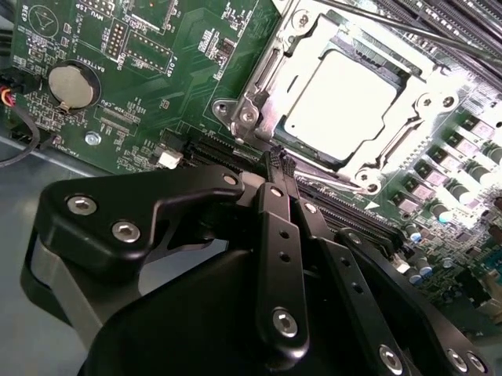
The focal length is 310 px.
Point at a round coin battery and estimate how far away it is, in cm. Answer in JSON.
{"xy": [69, 83], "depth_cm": 14.1}
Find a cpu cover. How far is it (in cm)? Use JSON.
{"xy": [267, 78], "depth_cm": 13.8}
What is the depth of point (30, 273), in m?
0.077
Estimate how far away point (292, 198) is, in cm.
13.0
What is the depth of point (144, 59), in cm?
14.1
